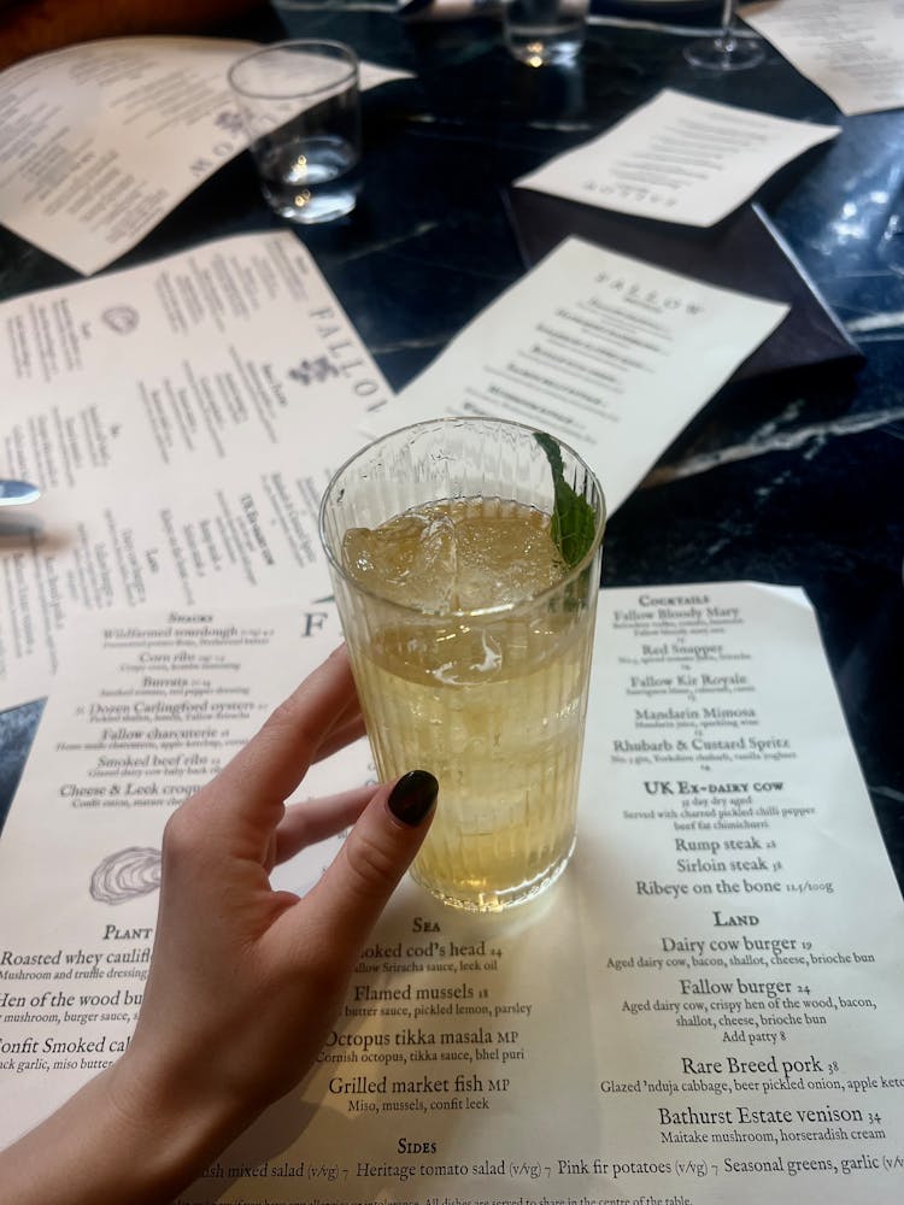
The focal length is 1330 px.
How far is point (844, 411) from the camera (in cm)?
53.5
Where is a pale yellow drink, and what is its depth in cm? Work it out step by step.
Location: (476, 685)
Endpoints: (491, 424), (509, 905)
Size in pixels = √((509 - 491)² + (905 - 424)²) = 481 px
Actual size ≈ 13.2 cm
Distance = focal length · actual size / size in pixels = 1330 · 13.2 / 481 = 36.5 cm
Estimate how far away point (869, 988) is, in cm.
36.4
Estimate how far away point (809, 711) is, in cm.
43.0
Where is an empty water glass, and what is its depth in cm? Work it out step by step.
Location: (301, 125)
Endpoints: (287, 41), (318, 219)
Size in pixels = √((318 - 287)² + (219 - 41)²) = 181 px
Actual size ≈ 9.3 cm
Distance = focal length · actual size / size in pixels = 1330 · 9.3 / 181 = 68.3 cm
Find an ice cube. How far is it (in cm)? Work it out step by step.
Location: (405, 559)
Endpoints: (342, 547), (455, 569)
Size in pixels = √((455 - 342)² + (569 - 547)²) = 115 px
Actual size ≈ 3.2 cm
Distance = focal length · actual size / size in pixels = 1330 · 3.2 / 115 = 37.0 cm
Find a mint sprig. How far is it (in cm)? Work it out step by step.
Location: (568, 509)
Endpoints: (544, 431), (581, 560)
Size in pixels = √((581 - 544)² + (560 - 431)²) = 134 px
Actual size ≈ 3.5 cm
Distance = focal length · actual size / size in pixels = 1330 · 3.5 / 134 = 34.7 cm
